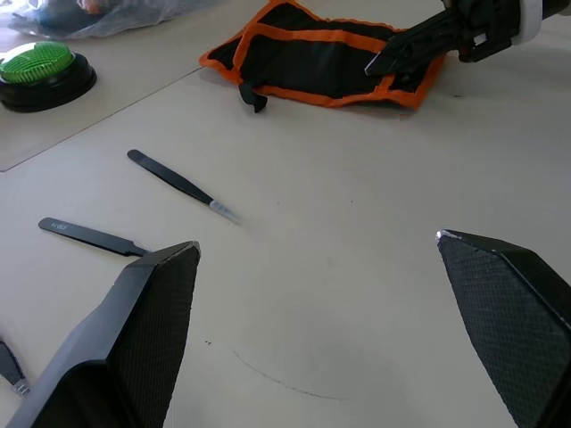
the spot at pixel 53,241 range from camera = 8.3 in
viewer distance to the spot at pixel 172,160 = 10.0 in
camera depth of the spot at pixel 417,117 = 10.9 in
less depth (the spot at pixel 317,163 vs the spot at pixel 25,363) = the spot at pixel 25,363
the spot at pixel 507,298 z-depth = 2.8 in
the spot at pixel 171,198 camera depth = 9.0 in
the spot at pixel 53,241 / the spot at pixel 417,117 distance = 10.6 in
